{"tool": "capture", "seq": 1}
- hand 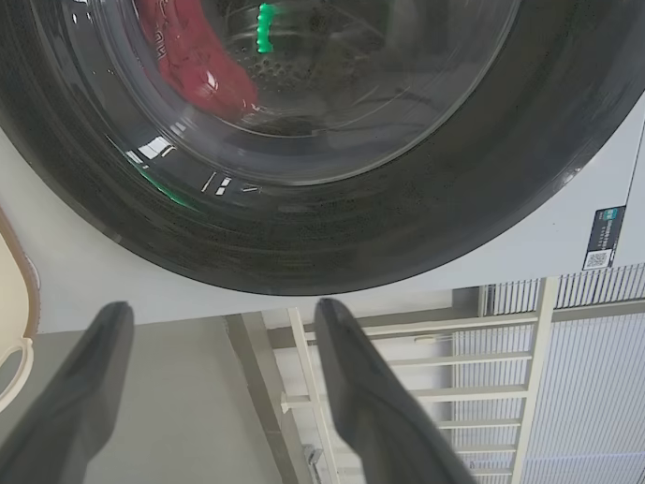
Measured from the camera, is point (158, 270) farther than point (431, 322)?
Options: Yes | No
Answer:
No
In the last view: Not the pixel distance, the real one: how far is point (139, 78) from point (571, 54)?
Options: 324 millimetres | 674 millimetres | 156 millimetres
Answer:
324 millimetres
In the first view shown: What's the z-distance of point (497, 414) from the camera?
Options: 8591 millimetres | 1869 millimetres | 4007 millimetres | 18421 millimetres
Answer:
1869 millimetres
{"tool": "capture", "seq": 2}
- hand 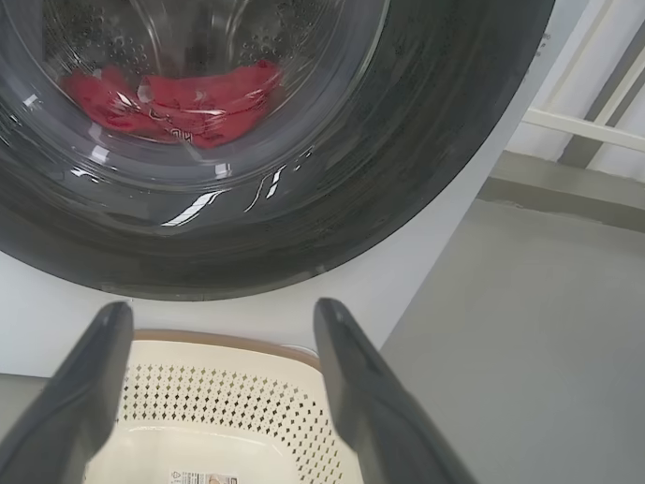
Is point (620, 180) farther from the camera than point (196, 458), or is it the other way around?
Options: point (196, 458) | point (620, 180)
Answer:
point (620, 180)
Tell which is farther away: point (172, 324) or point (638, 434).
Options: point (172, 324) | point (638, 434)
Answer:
point (638, 434)
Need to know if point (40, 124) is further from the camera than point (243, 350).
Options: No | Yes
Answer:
No
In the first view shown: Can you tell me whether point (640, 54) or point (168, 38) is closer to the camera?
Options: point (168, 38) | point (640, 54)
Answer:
point (640, 54)
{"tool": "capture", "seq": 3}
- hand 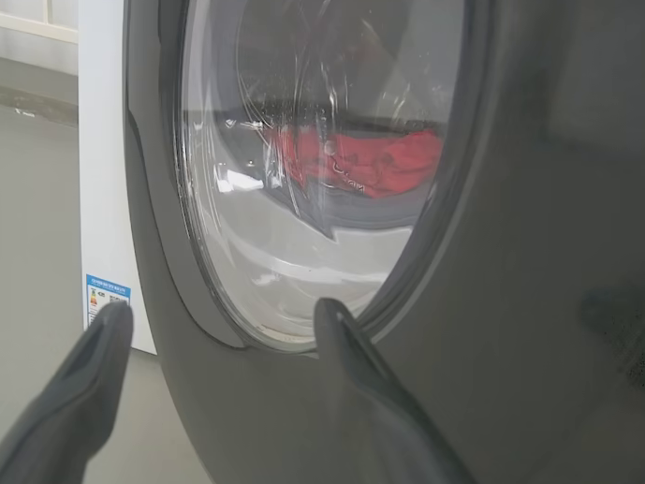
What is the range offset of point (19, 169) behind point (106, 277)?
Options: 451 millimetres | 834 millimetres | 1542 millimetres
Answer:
451 millimetres
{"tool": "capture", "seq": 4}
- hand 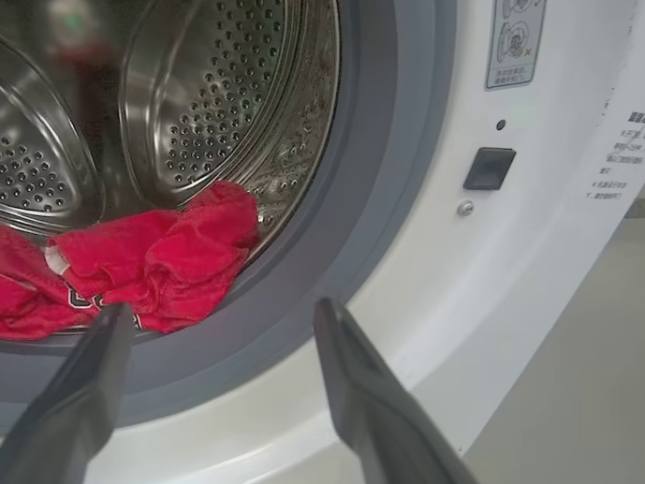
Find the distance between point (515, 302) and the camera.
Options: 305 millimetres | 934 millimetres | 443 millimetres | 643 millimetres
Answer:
305 millimetres
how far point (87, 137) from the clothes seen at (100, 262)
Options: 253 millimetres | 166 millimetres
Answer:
253 millimetres
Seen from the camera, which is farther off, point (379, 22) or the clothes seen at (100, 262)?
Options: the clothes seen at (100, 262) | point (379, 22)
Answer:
the clothes seen at (100, 262)
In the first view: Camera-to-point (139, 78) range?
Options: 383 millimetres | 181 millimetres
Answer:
383 millimetres
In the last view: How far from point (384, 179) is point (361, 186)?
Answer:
13 millimetres
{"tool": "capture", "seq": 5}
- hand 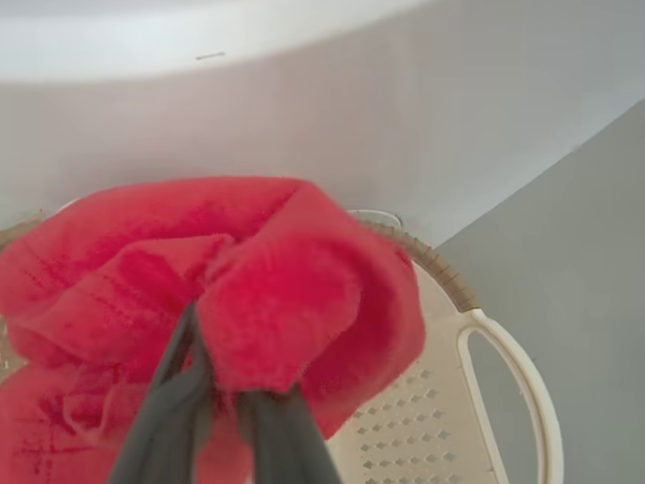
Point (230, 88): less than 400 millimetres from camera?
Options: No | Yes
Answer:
Yes
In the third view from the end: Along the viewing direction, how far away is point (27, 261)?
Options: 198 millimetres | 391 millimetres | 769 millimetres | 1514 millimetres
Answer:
769 millimetres
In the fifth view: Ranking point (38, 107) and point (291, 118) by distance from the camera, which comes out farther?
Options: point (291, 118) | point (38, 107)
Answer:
point (291, 118)
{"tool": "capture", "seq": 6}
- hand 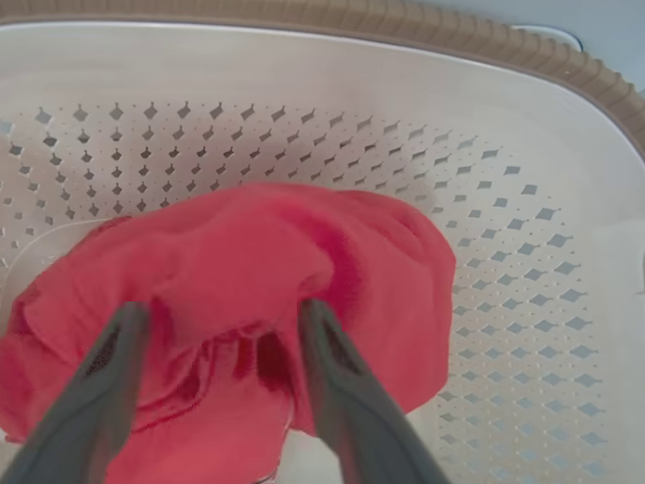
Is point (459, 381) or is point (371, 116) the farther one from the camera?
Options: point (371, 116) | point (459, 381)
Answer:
point (459, 381)
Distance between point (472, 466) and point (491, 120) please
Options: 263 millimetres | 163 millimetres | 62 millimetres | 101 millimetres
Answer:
163 millimetres
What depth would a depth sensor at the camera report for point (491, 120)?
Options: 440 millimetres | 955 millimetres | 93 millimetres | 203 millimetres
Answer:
203 millimetres
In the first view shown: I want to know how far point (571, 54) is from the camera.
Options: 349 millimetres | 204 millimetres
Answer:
349 millimetres
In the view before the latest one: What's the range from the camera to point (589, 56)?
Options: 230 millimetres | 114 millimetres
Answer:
230 millimetres
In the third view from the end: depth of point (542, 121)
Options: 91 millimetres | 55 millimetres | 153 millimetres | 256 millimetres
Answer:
256 millimetres
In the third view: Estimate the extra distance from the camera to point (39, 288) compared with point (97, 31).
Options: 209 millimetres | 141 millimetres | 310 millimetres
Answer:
310 millimetres
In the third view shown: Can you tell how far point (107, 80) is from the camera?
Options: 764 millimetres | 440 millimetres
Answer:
440 millimetres
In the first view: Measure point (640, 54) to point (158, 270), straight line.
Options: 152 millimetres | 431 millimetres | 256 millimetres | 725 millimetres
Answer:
431 millimetres
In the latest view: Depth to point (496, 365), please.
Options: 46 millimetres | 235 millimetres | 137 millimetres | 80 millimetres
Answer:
235 millimetres
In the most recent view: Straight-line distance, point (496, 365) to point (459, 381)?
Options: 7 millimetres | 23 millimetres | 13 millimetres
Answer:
23 millimetres
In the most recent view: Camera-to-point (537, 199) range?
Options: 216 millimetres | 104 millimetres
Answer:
216 millimetres
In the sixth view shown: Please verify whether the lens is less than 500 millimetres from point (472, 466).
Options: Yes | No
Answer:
Yes
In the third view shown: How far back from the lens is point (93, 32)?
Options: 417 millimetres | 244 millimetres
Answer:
417 millimetres
